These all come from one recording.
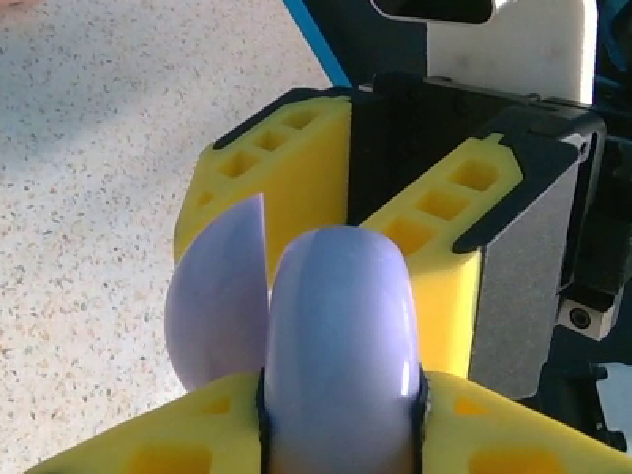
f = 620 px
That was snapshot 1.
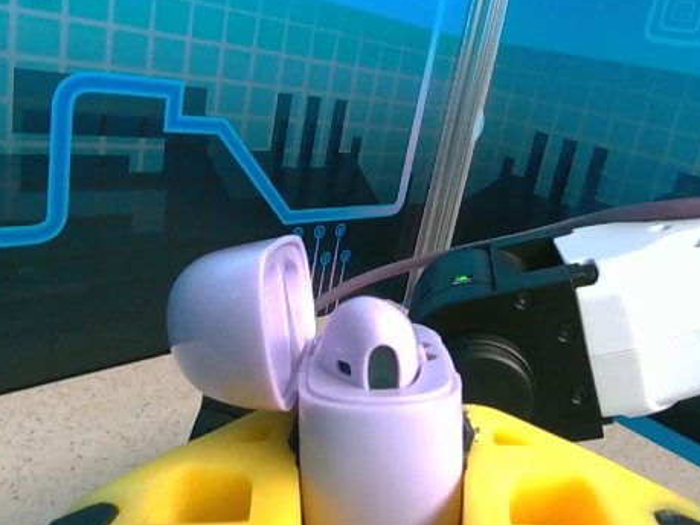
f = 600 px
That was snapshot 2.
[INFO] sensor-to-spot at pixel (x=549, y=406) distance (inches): 7.6
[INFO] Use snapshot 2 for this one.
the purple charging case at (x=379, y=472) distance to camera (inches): 2.8
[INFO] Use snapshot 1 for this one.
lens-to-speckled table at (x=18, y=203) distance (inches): 11.1
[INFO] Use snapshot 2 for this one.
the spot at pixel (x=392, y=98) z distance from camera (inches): 30.6
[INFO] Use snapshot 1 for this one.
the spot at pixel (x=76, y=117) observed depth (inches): 12.8
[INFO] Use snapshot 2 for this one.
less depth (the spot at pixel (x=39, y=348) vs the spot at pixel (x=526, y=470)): spot at pixel (x=526, y=470)
